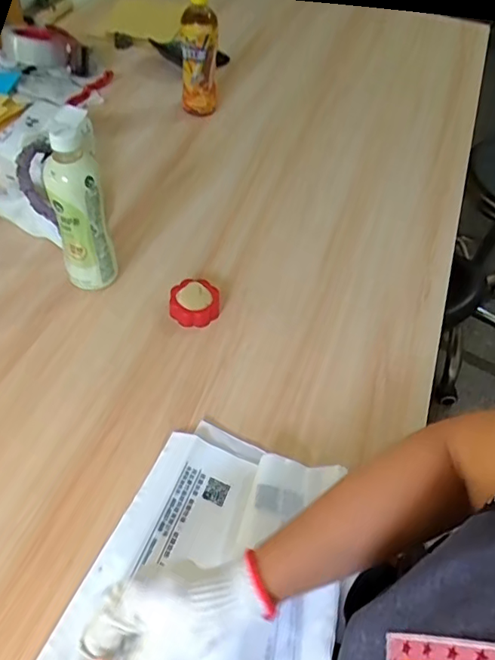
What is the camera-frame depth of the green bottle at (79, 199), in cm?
62.7
